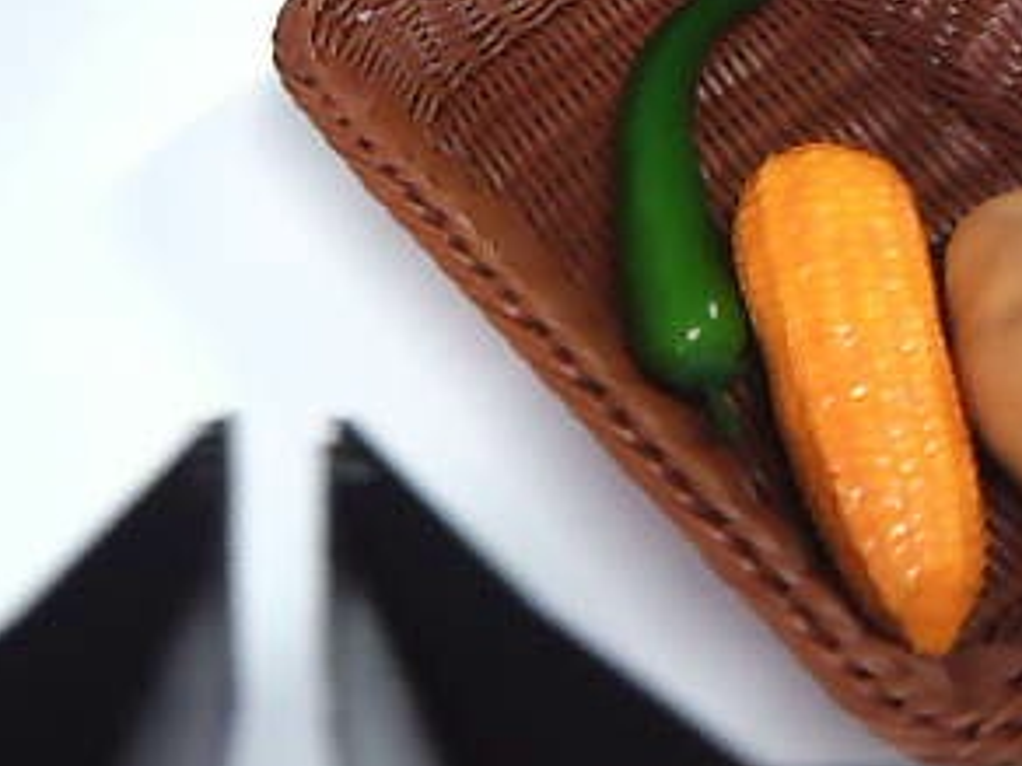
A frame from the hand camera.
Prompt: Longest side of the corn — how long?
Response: 13.0cm.

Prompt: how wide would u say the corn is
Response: 4.1cm.

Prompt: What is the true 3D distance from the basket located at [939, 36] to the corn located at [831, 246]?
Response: 11.2cm.

